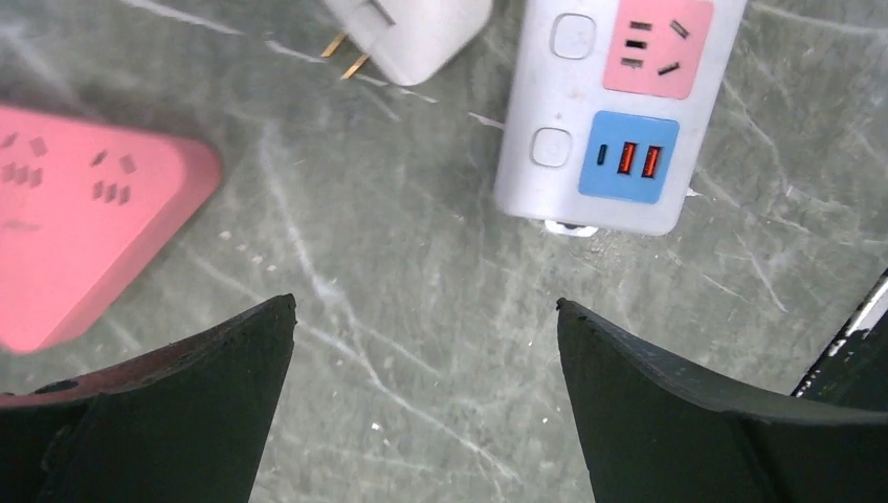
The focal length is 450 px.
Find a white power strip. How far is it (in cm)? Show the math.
Location: (621, 60)
Opposite edges: (512, 89), (707, 123)
Size in pixels = sqrt((707 - 512)**2 + (123 - 89)**2) = 198 px
Physical size ~ 7.8 cm
Distance from the camera = focal length * physical size / size in pixels = 450 * 7.8 / 198 = 17.7 cm
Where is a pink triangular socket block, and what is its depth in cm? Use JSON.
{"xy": [106, 186], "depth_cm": 20.3}
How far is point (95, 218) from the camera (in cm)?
20.6
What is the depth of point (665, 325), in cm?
24.0
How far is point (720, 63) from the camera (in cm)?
16.8
